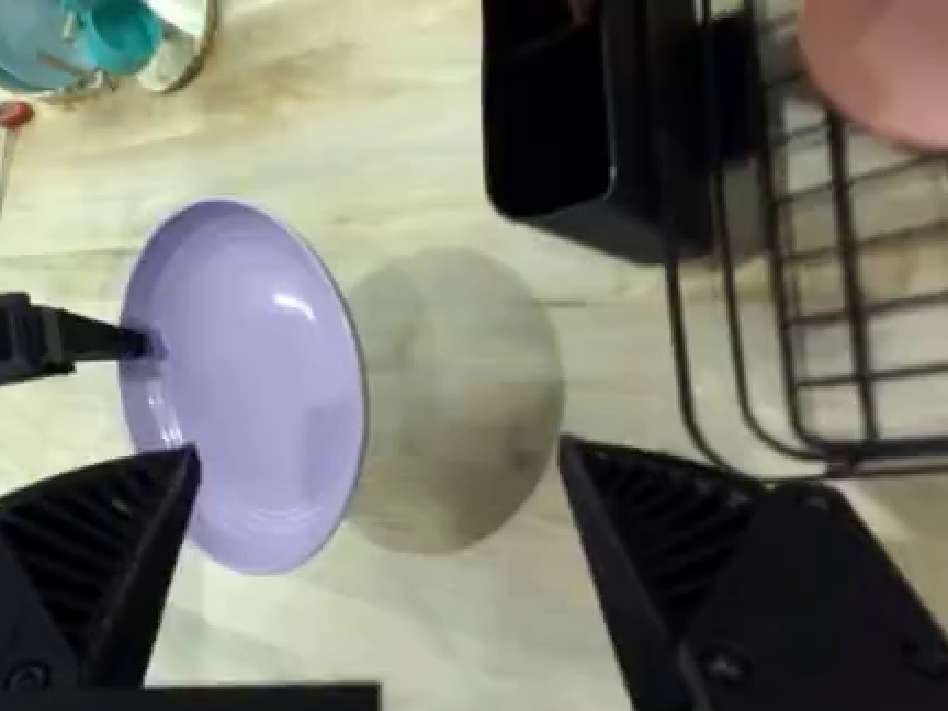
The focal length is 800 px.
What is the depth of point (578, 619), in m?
0.396
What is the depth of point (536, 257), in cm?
43.5
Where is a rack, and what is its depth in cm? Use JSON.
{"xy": [863, 308], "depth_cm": 33.2}
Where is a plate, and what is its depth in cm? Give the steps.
Pixel: (249, 391)
Endpoints: (242, 202), (242, 569)
Size in the image = 569 − 202 = 367 px
True size ≈ 16.9 cm
Depth = focal length × true size ÷ size in the image = 800 × 16.9 ÷ 367 = 36.8 cm
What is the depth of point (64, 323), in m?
0.386
